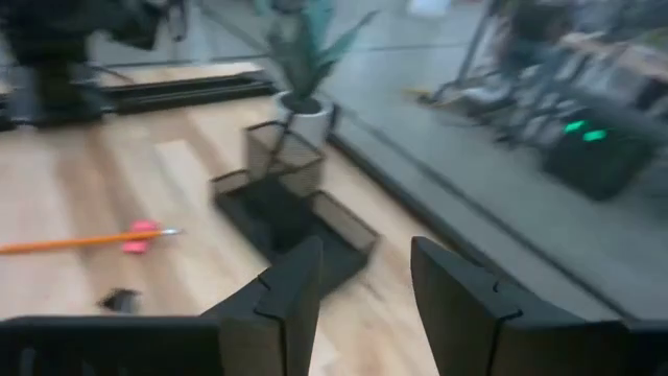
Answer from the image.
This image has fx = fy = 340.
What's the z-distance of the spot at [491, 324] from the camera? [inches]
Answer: 2.4 in
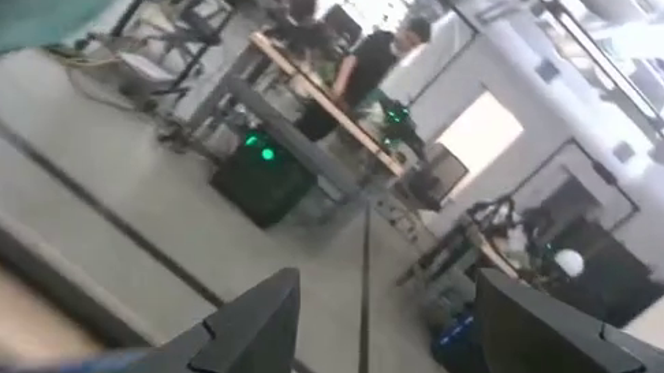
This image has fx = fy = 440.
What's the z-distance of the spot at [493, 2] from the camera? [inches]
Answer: 133.4 in
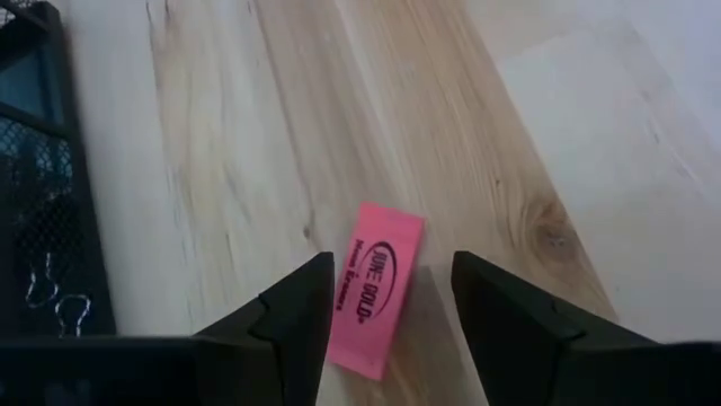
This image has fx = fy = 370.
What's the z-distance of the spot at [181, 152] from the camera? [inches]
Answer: 5.8 in
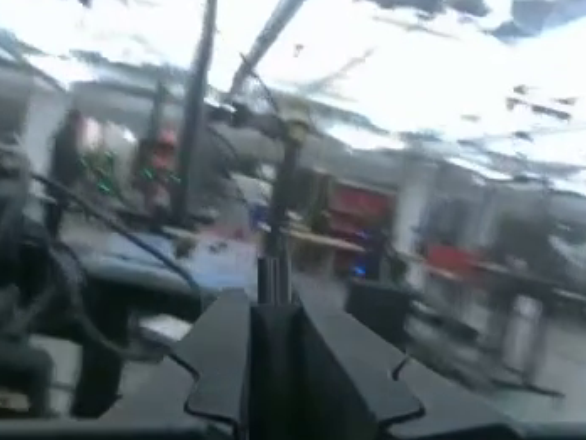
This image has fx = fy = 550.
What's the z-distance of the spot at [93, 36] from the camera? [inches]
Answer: 153.5 in
